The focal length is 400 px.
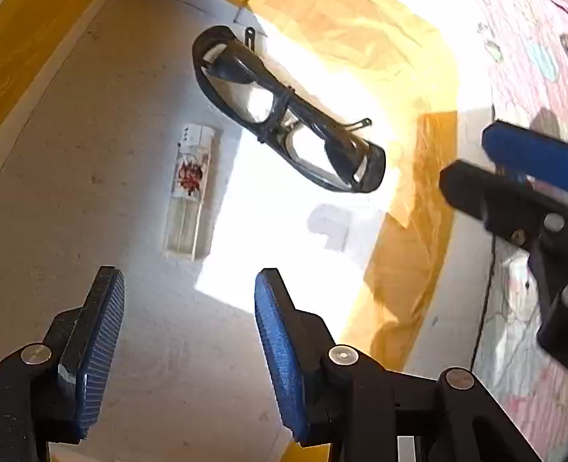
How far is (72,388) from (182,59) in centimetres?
21.8

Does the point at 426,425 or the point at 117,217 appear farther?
the point at 117,217

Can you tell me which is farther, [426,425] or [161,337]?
[161,337]

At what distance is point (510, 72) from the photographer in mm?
393

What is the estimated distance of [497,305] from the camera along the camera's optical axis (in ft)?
1.014

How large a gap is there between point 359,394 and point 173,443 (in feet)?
0.571

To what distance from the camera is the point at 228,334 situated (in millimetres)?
225

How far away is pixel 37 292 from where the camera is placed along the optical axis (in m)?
0.181

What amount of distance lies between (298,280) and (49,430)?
0.637 ft

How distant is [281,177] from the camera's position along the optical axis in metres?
0.250

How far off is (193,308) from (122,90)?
13.6 cm

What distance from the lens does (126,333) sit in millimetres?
201

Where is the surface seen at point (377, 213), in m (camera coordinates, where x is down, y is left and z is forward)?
(-0.011, -0.065, 0.272)

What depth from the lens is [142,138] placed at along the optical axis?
8.49 inches

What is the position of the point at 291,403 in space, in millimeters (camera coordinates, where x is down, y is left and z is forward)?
(37, -3, 82)

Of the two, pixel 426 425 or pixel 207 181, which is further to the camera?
pixel 207 181

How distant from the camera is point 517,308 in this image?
317 millimetres

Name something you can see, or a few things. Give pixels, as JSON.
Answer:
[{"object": "flat clear lighter", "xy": [189, 191]}]
